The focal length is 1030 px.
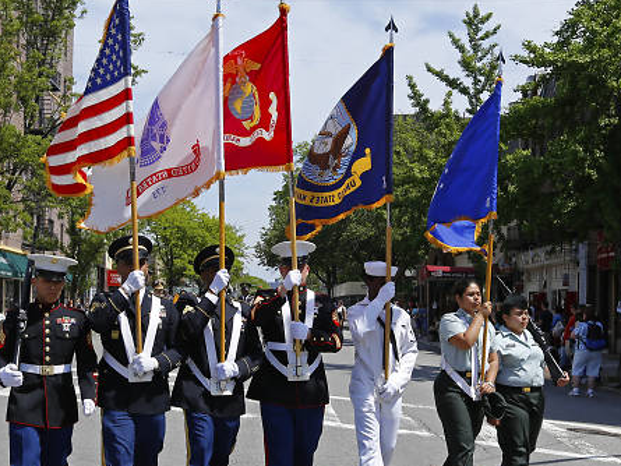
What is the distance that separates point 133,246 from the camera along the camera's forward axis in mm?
7055

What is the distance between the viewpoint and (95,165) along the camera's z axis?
8.00 m

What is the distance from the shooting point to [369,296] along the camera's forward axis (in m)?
8.17

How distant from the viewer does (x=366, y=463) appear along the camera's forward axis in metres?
7.23

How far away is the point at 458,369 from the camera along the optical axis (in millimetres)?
8035

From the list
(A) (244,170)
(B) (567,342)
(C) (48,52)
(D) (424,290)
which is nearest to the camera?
(A) (244,170)

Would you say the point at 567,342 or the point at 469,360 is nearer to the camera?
the point at 469,360

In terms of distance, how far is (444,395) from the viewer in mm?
8017

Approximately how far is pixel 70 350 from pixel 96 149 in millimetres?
1762

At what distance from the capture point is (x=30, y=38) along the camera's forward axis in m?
33.2

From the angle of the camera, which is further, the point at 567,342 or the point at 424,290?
the point at 424,290

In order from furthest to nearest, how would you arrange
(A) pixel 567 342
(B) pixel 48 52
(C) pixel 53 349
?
(B) pixel 48 52, (A) pixel 567 342, (C) pixel 53 349

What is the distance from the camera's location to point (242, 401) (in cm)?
712

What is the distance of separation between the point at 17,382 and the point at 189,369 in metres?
1.13

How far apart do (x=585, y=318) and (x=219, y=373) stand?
14082mm

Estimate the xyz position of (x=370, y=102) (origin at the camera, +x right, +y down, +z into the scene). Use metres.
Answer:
(0.51, -1.10, 8.70)

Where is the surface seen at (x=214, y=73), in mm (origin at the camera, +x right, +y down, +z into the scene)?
(-745, -1237, 8054)

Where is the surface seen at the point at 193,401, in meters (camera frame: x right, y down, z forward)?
(-0.79, 1.13, 6.95)

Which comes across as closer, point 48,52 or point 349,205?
point 349,205

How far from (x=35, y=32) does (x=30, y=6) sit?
2.67 feet

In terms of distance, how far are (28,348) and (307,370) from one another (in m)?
1.88

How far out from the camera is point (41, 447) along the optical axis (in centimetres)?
683

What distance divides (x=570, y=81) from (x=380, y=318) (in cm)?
1500
